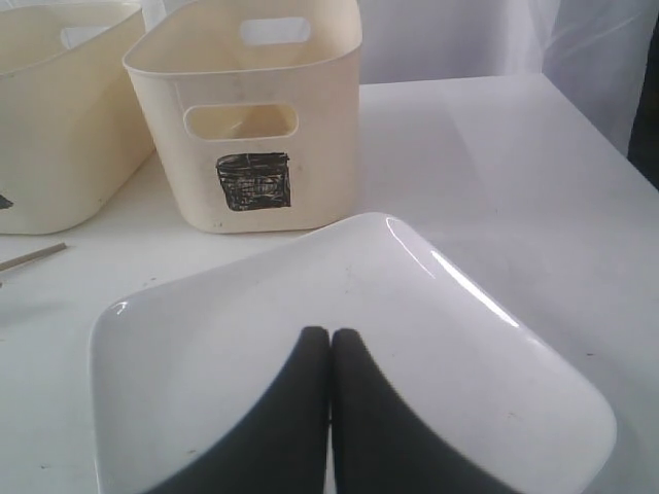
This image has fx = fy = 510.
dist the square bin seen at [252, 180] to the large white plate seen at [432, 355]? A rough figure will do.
~18 centimeters.

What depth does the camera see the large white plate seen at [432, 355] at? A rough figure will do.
~31 centimeters.

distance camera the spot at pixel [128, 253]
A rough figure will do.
~41 centimeters.

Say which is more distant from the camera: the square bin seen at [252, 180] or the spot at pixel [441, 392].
The square bin seen at [252, 180].

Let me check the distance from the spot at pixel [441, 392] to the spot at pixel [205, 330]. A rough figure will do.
~16 centimeters.

